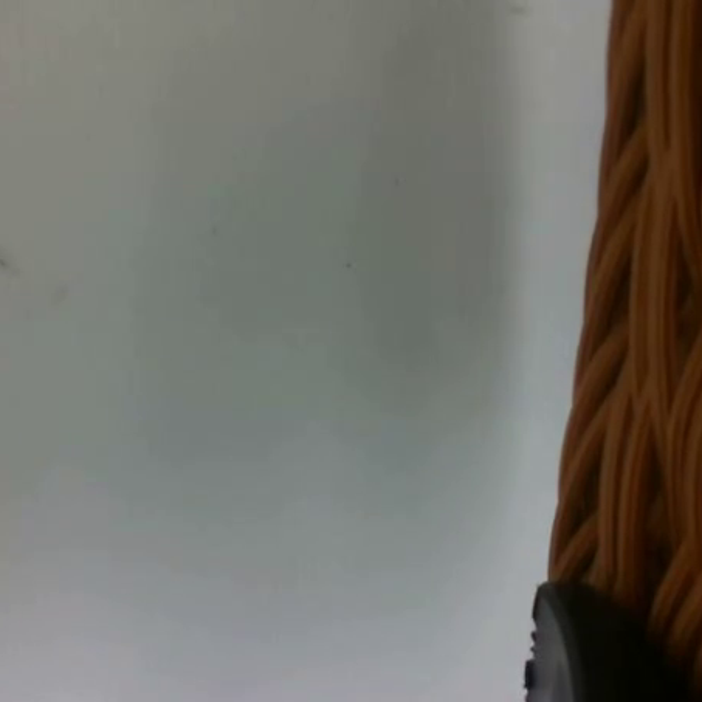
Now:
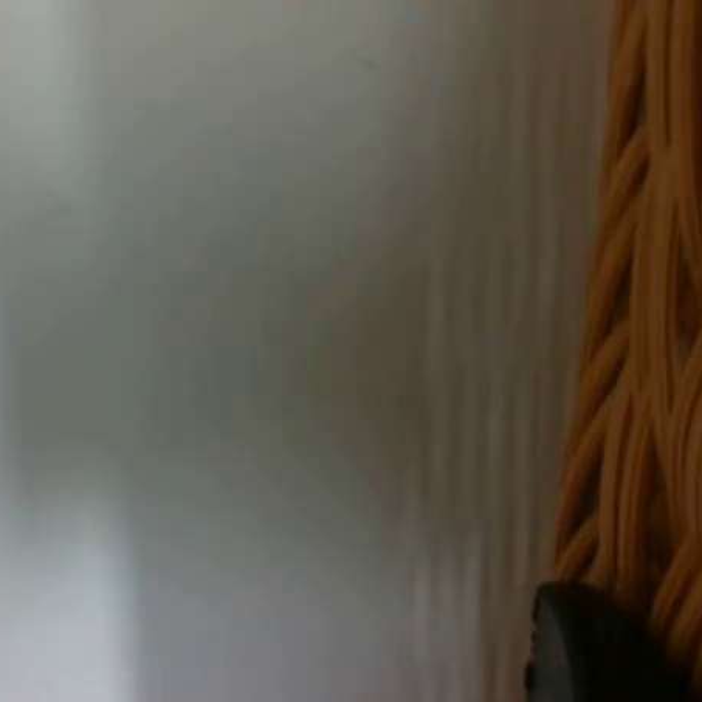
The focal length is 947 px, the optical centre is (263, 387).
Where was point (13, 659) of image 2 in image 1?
[26, 506]
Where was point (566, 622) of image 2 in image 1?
on the gripper
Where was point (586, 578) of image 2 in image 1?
on the gripper
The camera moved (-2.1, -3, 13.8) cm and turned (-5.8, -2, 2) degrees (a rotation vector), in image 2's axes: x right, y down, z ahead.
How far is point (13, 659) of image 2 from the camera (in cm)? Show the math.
Same point in image 1: (26, 506)
Lens distortion: small
Without the rotation = (26, 506) rotated by (5.8, 2, -2) degrees = (65, 416)
Disparity in y = 416 − 659 = -243 px
Pixels from centre = 416 − 387 = 29 px
Depth = (focal length × move down − pixels from centre × move ahead) / disparity = (947 × (-3) − 29 × 13.8) / (-243) = (-2841 − 400.2) / (-243) = -3241.2 / (-243) = 13.3 cm
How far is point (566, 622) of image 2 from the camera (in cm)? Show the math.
Same point in image 1: it moves with the camera, so can't triangulate
Depth ≈ 12.7 cm
